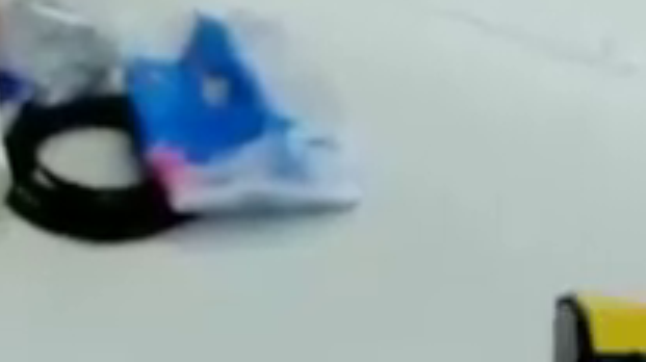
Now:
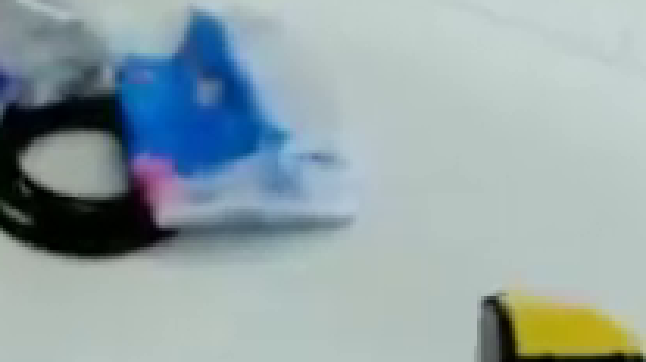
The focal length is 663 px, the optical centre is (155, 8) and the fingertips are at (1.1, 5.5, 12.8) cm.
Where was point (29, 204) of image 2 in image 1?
[48, 194]
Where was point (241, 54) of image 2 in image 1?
[246, 54]
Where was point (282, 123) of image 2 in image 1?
[288, 112]
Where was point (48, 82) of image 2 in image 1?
[59, 84]
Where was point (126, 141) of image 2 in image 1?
[137, 137]
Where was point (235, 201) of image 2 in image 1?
[247, 184]
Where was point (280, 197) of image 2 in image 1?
[289, 181]
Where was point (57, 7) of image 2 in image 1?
[69, 13]
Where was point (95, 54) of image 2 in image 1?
[104, 57]
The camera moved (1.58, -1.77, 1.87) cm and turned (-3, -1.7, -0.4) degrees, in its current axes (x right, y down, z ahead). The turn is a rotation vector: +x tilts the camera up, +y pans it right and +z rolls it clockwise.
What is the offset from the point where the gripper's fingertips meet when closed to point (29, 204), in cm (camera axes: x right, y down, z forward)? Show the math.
In image 1: (48, 194)
Lens distortion: small
With the camera's turn undone = (48, 194) rotated by (3, 1.7, 0.4) degrees = (68, 156)
Parallax in y = 156 - 204 = -48 px
Pixels from centre = 156 - 8 = 148 px
Depth = (focal length * move down - pixels from centre * move ahead) / parallax = (663 * (-1.77) - 148 * 1.87) / (-48) = (-1173.51 - 276.76) / (-48) = -1450.27 / (-48) = 30.2 cm
Right of the camera: about -6.0 cm
Down from the camera: about 9.3 cm
Offset = (right, down, depth) - fingertips = (-6.0, 9.3, 30.2) - (1.1, 5.5, 12.8) = (-7.1, 3.8, 17.4) cm
Between the fingers? no
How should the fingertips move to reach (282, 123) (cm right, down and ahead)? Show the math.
In image 1: (288, 112)
Lens distortion: small
With the camera's turn undone = (288, 112) rotated by (3, 1.7, 0.4) degrees = (307, 78)
Parallax in y = 78 - 123 = -45 px
Pixels from centre = 78 - 8 = 70 px
Depth = (focal length * move down - pixels from centre * move ahead) / parallax = (663 * (-1.77) - 70 * 1.87) / (-45) = (-1173.51 - 130.9) / (-45) = -1304.41 / (-45) = 29.0 cm
Right of the camera = (x - centre x) * depth / focal length = (282 - 155) * 29.0 / 663 = 5.6 cm
Down from the camera = (y - centre y) * depth / focal length = (123 - 8) * 29.0 / 663 = 5.0 cm
Offset = (right, down, depth) - fingertips = (5.6, 5.0, 29.0) - (1.1, 5.5, 12.8) = (4.5, -0.5, 16.2) cm
Between the fingers? no
